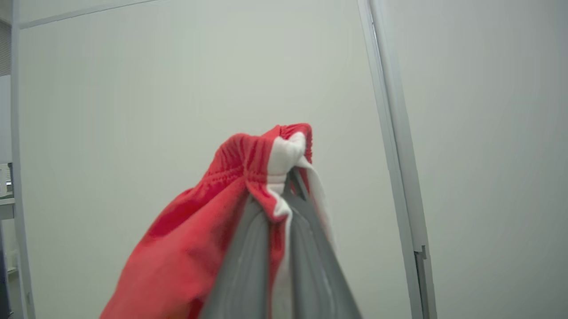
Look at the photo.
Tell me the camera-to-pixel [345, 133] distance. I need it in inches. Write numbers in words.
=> Twenty-two inches.
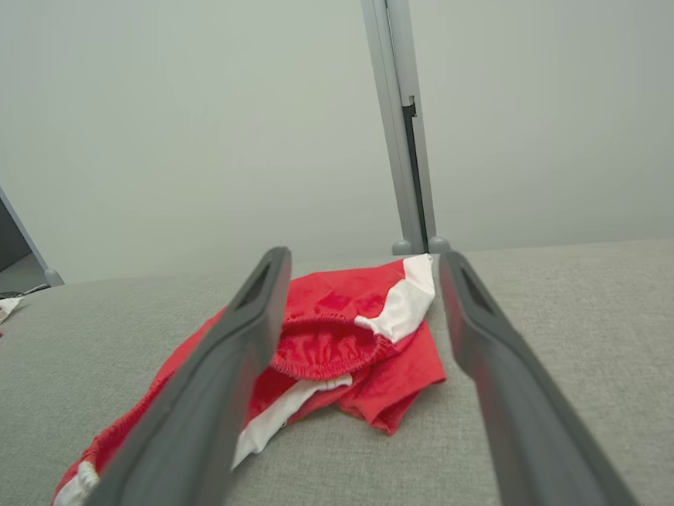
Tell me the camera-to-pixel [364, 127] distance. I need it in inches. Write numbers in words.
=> Twenty-five inches.
